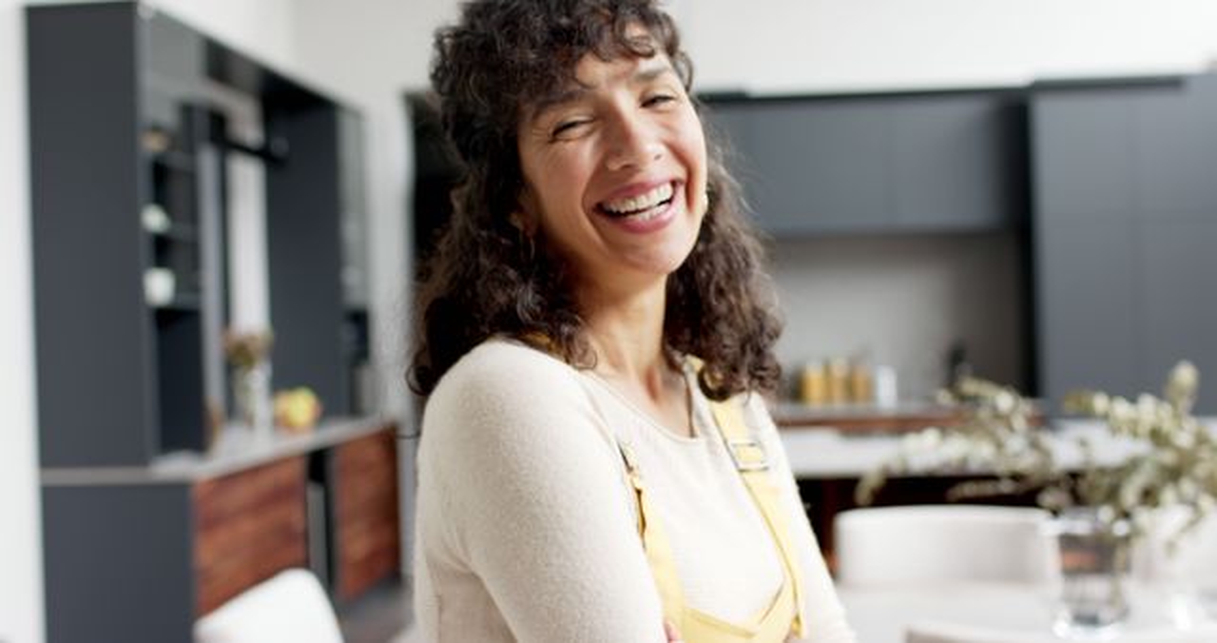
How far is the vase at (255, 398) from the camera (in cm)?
567.2
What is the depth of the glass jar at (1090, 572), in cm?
234.0
